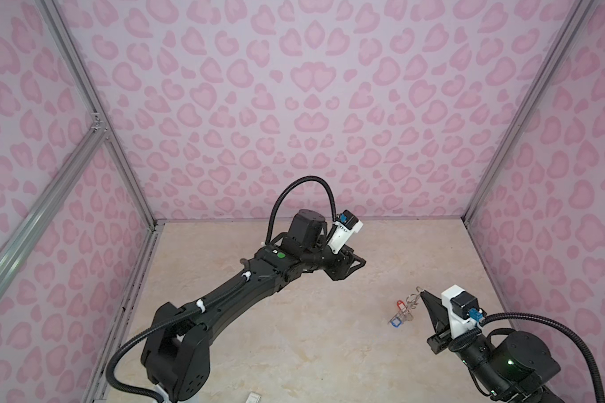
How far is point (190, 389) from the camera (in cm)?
49.9
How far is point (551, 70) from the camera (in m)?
0.828
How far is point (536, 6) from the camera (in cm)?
75.9
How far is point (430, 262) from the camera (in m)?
1.109
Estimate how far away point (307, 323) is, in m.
0.971
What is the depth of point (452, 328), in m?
0.549
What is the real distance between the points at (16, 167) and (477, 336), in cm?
93.7
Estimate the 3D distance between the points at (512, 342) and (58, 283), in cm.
93.4
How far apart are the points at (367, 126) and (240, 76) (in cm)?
38.8
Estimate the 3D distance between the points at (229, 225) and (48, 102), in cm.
61.8
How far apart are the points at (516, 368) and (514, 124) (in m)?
0.790
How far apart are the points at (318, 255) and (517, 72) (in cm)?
73.0
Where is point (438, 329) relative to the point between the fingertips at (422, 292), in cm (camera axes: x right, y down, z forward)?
1.3, 6.3, -4.3
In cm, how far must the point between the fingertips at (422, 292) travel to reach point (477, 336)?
12.5
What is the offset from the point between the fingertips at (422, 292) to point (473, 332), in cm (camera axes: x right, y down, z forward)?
2.0, 4.2, -14.4
